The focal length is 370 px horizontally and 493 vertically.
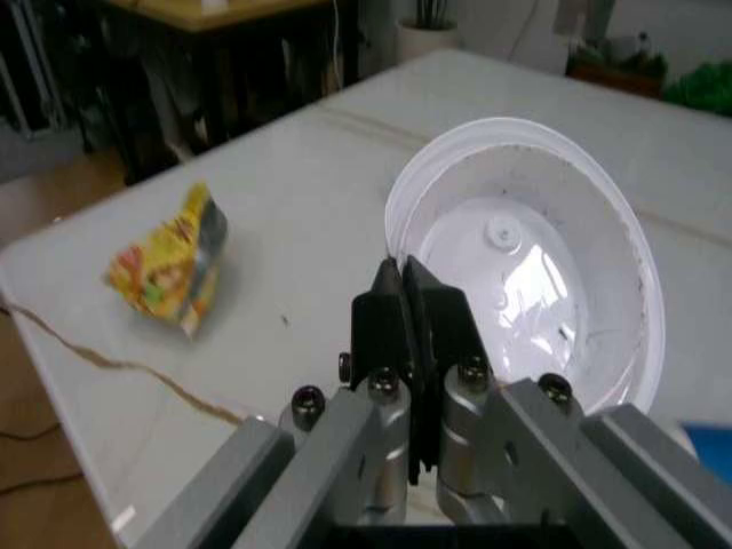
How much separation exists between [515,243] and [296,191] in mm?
373

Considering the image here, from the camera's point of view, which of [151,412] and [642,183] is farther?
[642,183]

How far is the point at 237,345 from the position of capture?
322 millimetres

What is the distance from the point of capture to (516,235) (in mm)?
183

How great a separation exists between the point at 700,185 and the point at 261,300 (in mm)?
623

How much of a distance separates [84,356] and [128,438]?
0.09 metres

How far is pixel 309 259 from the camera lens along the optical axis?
1.340ft

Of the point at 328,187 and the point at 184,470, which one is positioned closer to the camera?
the point at 184,470

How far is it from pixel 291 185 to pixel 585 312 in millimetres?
413

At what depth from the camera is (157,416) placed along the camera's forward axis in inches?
10.79

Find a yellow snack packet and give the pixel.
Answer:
[166,268]

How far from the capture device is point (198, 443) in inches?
10.28

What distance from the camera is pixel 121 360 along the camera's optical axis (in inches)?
12.11

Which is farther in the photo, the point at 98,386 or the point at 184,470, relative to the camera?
the point at 98,386

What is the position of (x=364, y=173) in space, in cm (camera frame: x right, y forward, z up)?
(-0.1, 54.3, 11.1)

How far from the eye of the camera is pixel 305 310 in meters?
0.35

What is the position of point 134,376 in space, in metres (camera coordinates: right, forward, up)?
(-0.189, 0.297, -0.063)

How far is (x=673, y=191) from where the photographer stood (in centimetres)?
52.4
